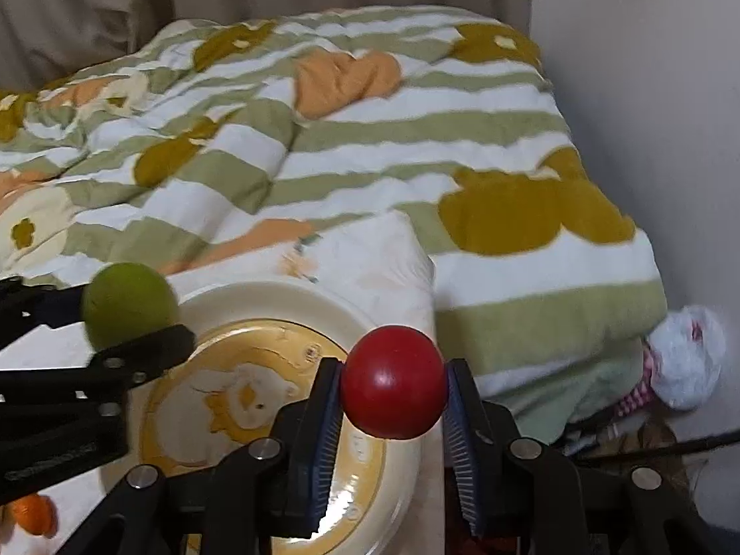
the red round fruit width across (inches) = 1
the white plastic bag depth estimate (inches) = 19
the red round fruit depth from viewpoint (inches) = 4
